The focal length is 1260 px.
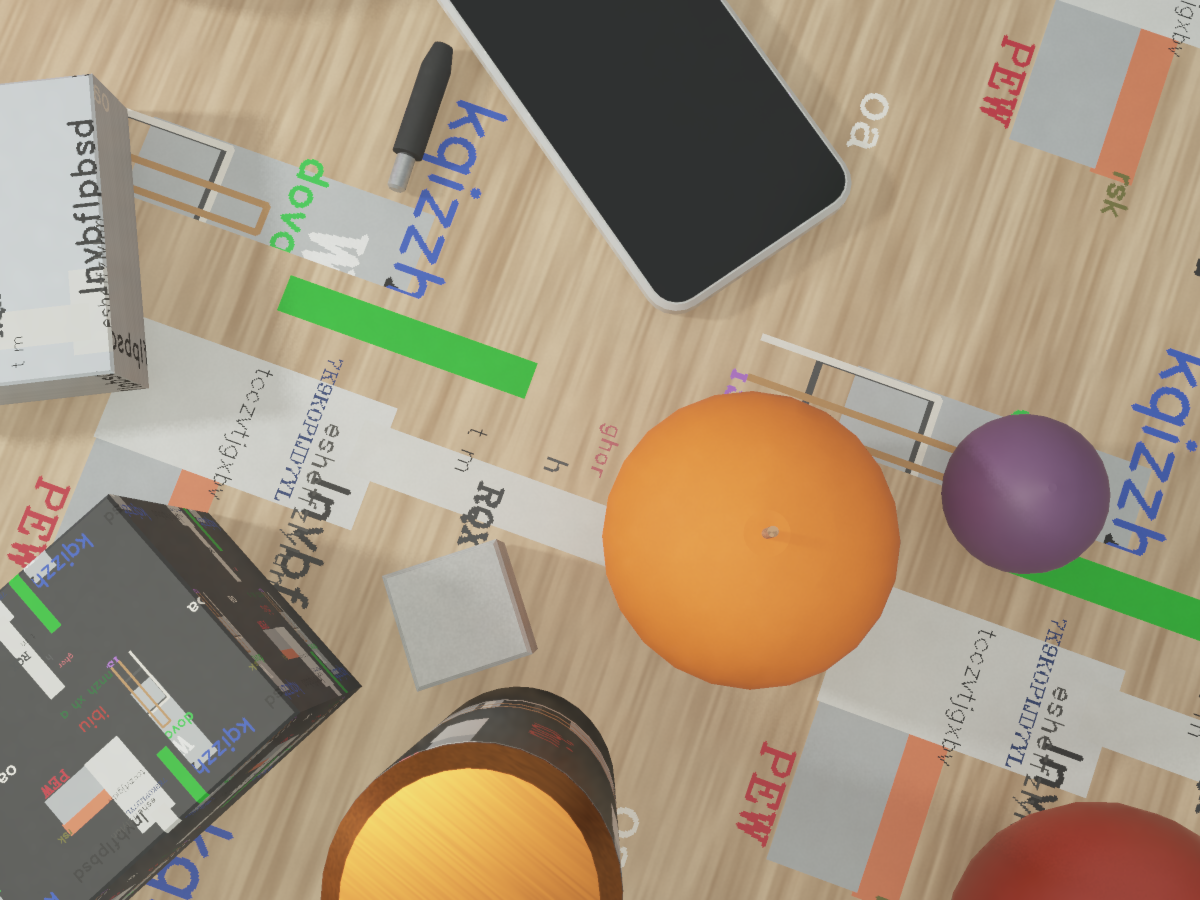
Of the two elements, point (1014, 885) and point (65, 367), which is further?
point (65, 367)

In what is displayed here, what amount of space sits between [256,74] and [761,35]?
150mm

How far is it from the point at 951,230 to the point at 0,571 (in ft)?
0.949

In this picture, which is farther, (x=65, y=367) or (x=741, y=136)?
(x=741, y=136)

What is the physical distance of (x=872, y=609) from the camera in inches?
11.89

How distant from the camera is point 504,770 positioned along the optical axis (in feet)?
0.721

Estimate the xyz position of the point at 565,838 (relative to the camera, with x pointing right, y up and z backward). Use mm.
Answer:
(-6, -67, -218)

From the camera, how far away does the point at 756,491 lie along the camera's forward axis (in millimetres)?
290

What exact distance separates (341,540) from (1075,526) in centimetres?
19.7

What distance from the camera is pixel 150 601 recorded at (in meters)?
0.281

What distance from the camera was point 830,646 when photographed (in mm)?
299

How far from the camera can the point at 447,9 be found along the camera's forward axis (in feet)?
1.206

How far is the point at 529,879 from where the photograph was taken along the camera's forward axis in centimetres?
21.7

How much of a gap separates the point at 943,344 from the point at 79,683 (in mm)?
245

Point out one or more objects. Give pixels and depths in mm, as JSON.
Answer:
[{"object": "can", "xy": [487, 811], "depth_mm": 219}, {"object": "block", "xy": [460, 614], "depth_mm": 324}]

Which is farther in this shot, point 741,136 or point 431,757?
point 741,136

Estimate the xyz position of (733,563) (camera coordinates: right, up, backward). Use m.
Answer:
(0.031, -0.026, -0.289)

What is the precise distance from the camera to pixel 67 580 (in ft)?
0.924
